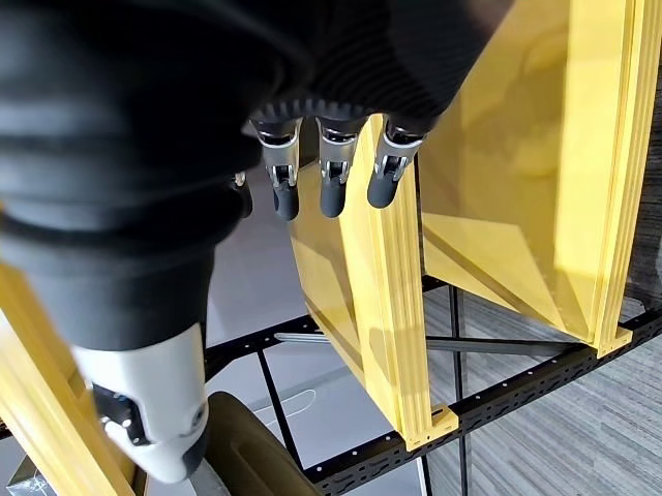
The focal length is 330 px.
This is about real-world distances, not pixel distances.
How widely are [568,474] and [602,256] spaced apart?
73.6cm

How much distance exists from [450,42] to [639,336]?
617 mm

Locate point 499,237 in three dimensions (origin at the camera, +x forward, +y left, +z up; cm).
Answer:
(50.0, -28.0, 4.1)

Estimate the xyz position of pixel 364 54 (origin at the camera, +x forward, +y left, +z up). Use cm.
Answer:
(6.5, -1.0, 4.2)

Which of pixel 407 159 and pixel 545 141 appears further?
pixel 545 141

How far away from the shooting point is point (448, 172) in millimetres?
550

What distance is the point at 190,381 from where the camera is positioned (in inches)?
2.95

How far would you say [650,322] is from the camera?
1.550 ft

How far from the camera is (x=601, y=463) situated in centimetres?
69.9

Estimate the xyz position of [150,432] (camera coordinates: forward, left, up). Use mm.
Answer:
(74, 37, -38)

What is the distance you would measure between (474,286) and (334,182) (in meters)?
0.519

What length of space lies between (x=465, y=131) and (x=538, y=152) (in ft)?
0.383

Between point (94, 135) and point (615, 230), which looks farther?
point (615, 230)

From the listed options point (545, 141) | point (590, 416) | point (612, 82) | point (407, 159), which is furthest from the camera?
point (590, 416)

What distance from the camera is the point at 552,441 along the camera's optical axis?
0.814 meters

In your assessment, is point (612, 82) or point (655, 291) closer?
point (612, 82)

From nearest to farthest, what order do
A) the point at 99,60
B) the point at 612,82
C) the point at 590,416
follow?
the point at 99,60
the point at 612,82
the point at 590,416

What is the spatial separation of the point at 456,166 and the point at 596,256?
0.231m

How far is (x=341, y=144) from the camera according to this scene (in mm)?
140

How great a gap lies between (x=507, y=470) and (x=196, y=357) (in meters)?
1.311

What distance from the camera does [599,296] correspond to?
1.319 ft

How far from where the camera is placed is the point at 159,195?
1.98 inches

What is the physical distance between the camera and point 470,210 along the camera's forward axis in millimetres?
535
